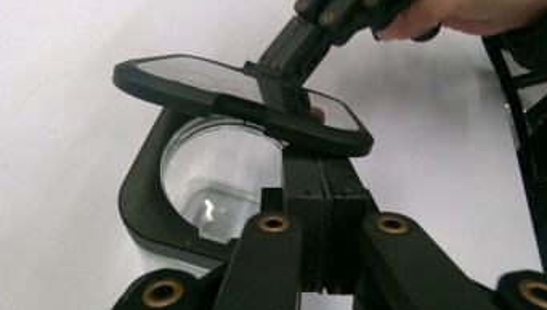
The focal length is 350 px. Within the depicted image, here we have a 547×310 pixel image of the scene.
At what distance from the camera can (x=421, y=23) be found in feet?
0.647

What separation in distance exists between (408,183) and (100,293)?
0.676ft

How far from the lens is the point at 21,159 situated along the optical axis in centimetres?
20.5

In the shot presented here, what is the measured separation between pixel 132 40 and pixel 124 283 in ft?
0.617

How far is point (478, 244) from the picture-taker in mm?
234

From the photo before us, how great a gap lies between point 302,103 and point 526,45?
0.194 metres

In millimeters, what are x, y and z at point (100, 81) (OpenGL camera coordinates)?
(-123, 52, -249)

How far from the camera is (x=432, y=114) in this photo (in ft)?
0.974

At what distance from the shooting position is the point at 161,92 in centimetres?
11.7

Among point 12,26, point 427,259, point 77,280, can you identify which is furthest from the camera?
point 12,26

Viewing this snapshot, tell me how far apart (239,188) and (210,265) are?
0.109m

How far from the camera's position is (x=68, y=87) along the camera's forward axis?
24.1cm

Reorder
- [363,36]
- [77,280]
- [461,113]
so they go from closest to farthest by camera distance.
[77,280] → [461,113] → [363,36]

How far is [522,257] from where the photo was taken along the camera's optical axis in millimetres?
235

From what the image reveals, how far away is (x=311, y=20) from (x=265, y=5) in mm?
170

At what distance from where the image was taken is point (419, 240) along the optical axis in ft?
0.225

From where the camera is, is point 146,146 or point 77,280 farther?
point 77,280

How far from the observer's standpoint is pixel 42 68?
0.807ft

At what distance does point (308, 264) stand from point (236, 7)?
29.5 centimetres

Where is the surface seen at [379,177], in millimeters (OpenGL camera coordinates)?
(76, -16, -249)

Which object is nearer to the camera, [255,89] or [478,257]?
[255,89]

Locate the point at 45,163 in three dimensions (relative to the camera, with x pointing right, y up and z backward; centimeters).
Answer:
(-13.6, -0.5, -20.7)
